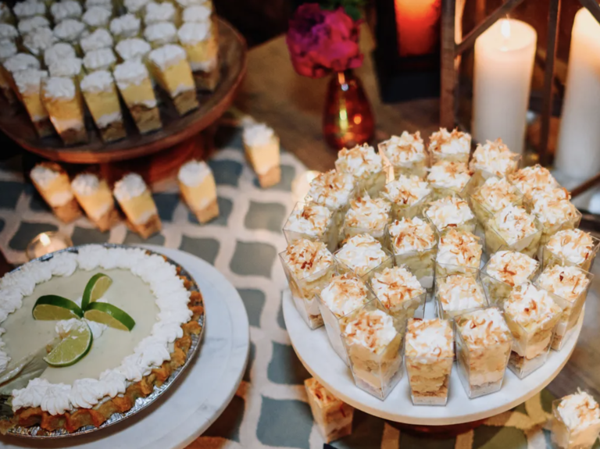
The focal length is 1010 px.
The lit candle located at (502, 83) sits 1182 millimetres from the camera.
The estimated width of the coconut cream dessert cup located at (373, 350) is 51 millimetres.
The longest visible dimension of the layered dessert square located at (530, 326) is 85 millimetres.
The estimate for the length of the amber glass vase is 103 millimetres.
The true width of the lit candle located at (502, 83) is 66 millimetres.
